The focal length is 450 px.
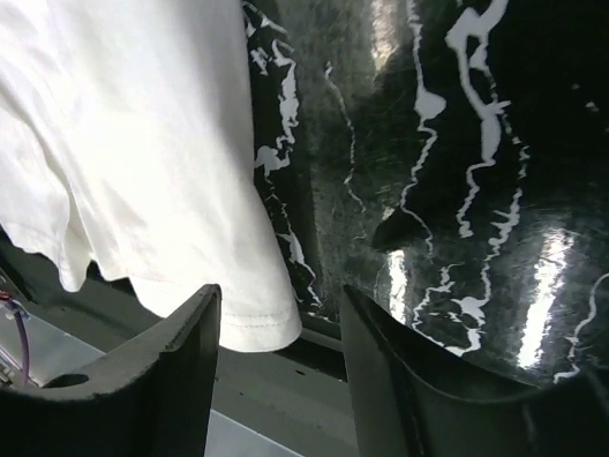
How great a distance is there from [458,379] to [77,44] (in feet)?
0.451

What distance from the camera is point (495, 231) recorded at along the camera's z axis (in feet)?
0.402

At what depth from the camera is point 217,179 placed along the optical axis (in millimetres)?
143

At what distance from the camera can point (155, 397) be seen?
7.4 centimetres

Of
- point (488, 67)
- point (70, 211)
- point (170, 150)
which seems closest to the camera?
point (488, 67)

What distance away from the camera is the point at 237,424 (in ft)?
1.126

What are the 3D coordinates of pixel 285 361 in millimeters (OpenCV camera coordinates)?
(-10, 70, 234)

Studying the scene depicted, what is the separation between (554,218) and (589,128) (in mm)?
25

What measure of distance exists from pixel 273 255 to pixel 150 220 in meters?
0.055

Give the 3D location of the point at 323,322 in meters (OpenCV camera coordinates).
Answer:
(0.008, 0.041, 0.196)

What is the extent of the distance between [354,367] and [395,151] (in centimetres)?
6.0

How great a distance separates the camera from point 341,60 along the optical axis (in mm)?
113

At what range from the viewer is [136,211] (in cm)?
18.3

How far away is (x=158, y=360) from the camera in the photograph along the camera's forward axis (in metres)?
0.084

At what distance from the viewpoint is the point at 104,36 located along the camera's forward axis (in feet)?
0.424

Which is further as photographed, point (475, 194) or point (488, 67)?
point (475, 194)

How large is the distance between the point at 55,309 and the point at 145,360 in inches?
14.33

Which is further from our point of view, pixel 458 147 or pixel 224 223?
pixel 224 223

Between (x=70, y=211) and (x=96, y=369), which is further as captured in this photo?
(x=70, y=211)

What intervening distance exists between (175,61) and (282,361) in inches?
6.47

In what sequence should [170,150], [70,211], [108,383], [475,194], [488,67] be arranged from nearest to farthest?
1. [108,383]
2. [488,67]
3. [475,194]
4. [170,150]
5. [70,211]

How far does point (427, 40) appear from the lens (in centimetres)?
10.0

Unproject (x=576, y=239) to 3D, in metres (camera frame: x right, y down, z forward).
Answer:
(0.066, 0.003, 0.113)
